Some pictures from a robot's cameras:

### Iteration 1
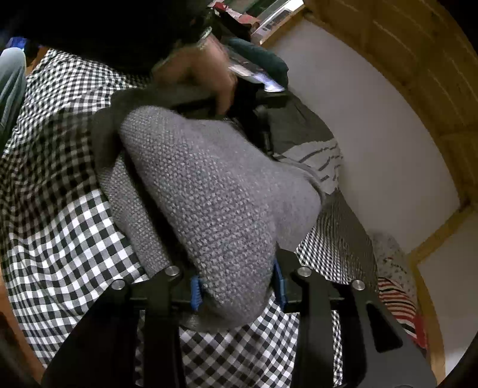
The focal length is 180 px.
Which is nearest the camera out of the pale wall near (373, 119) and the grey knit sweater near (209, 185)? The grey knit sweater
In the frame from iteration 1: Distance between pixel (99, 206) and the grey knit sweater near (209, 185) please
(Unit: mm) 127 mm
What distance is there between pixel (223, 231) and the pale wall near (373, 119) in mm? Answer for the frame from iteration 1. 1268 mm

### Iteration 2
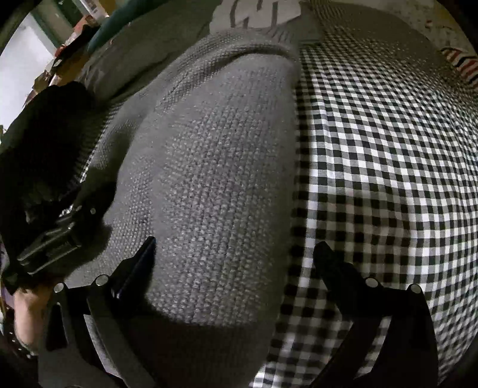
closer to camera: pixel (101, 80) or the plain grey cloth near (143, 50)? The plain grey cloth near (143, 50)
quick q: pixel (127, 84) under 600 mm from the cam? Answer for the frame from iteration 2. Yes
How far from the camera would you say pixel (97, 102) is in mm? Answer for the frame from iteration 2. 330 mm
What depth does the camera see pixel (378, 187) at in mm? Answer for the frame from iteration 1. 959 mm
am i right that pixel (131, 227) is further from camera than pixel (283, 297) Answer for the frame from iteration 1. Yes
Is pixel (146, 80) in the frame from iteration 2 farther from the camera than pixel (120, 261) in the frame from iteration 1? Yes
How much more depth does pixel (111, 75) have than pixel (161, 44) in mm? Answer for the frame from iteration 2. 43 mm
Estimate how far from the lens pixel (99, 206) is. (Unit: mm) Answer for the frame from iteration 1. 136 mm
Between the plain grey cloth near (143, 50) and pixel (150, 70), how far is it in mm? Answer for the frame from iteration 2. 63 mm
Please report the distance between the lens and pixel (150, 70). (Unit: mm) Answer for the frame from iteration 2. 283 mm
